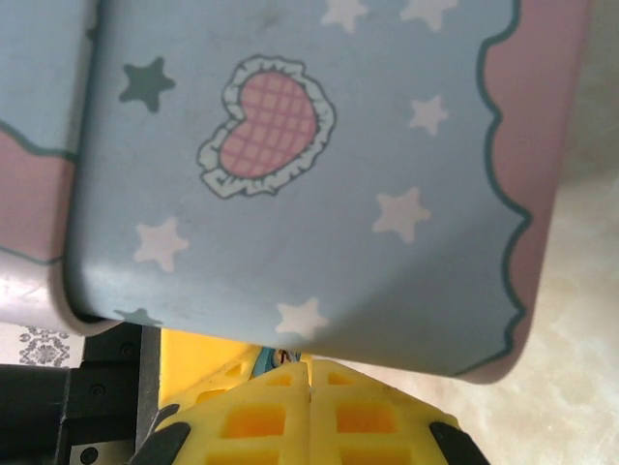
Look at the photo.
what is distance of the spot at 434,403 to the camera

18 cm

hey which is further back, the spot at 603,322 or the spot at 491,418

the spot at 491,418

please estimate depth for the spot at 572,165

12 cm

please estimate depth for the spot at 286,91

5 cm

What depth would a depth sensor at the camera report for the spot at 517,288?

5 cm

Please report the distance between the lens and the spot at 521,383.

14 cm

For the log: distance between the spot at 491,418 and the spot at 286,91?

15 cm

